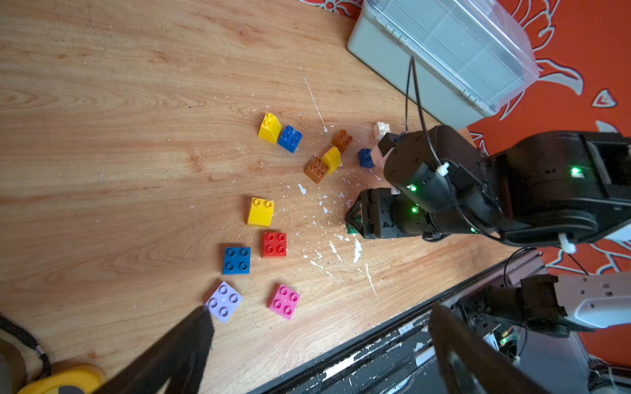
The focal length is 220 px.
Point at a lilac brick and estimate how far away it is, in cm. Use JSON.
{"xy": [224, 301], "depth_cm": 26.2}
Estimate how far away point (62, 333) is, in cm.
21.5
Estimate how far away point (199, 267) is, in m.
0.280
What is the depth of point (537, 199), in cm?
18.7
